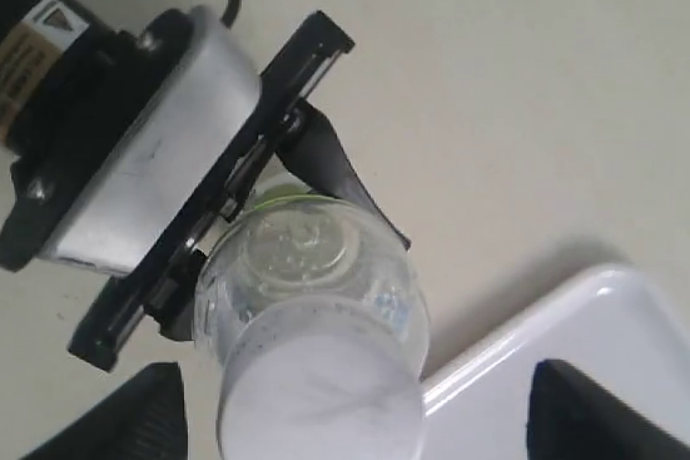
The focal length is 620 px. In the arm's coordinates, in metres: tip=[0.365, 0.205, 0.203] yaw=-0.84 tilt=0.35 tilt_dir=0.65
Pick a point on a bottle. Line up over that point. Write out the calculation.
Bottle: pixel (313, 321)
Where the gripper would land: (360, 408)
Error right in the image ≈ -0.009 m
Error up in the image ≈ 0.019 m
Image right, in the arm's axes = (cos(yaw), sin(yaw)) = (cos(-0.84), sin(-0.84)) = (0.667, -0.745)
Image up, in the arm's axes = (-sin(yaw), cos(yaw)) = (0.745, 0.667)
Move = error right × image right + error up × image up = -0.009 × (0.667, -0.745) + 0.019 × (0.745, 0.667) = (0.008, 0.019) m
Target = tip + move = (0.365, 0.205) + (0.008, 0.019) = (0.373, 0.224) m
Distance to move = √(0.008² + 0.019²) = 0.021 m
Lined up already (within 0.02 m)? 0.021 ≥ 0.02, so no
